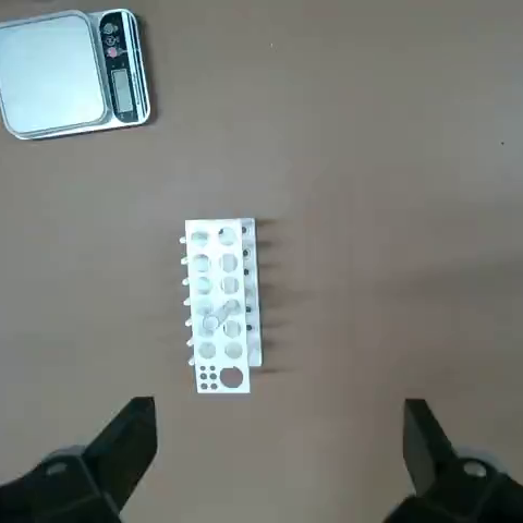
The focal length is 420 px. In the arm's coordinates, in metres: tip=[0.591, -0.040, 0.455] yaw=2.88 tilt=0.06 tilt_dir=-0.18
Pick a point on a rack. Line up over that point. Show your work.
Rack: pixel (220, 304)
Where the gripper would land: (322, 260)
Error right in the image: about -0.125 m
Error up in the image: about -0.045 m
Image right, in the arm's axes = (cos(yaw), sin(yaw)) = (cos(2.88), sin(2.88)) = (-0.966, 0.259)
Image up, in the arm's axes = (-sin(yaw), cos(yaw)) = (-0.259, -0.966)
Move = error right * image right + error up * image up = -0.125 * (-0.966, 0.259) + (-0.045) * (-0.259, -0.966) = (0.132, 0.011) m
Target = tip + move = (0.591, -0.040) + (0.132, 0.011) = (0.723, -0.029) m
Length of the move = sqrt(0.132^2 + 0.011^2) = 0.132 m
Lined up to begin with (within 0.02 m)? 0.132 >= 0.02, so no
